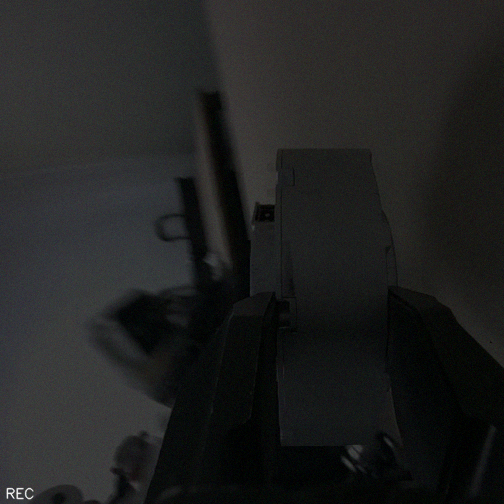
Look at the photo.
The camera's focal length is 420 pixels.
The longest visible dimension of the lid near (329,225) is 8 centimeters.
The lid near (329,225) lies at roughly 10 centimeters from the camera.
